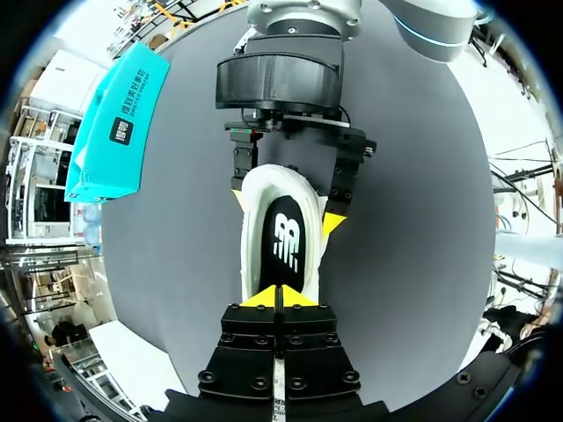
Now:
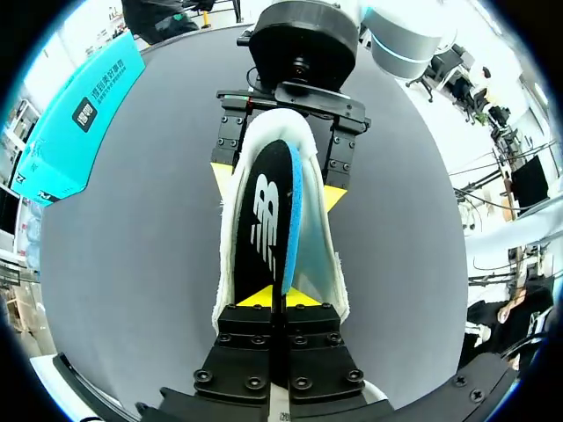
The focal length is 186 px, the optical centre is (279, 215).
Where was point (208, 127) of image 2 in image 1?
hidden
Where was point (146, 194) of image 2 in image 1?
[191, 198]
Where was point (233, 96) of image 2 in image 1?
[238, 129]
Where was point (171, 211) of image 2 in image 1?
[213, 213]
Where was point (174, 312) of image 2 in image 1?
[218, 289]
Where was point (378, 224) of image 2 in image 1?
[393, 230]
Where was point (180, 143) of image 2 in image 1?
[213, 151]
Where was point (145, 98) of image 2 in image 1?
[175, 103]
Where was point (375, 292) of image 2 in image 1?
[378, 292]
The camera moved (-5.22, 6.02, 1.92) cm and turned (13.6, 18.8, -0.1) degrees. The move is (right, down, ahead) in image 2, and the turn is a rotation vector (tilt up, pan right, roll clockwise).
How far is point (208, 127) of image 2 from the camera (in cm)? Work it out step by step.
Same point in image 1: hidden, so can't triangulate
Depth: about 23.2 cm
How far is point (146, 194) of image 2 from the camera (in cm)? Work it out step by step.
Same point in image 1: (191, 198)
Lens distortion: too large to triangulate
Depth: about 20.1 cm
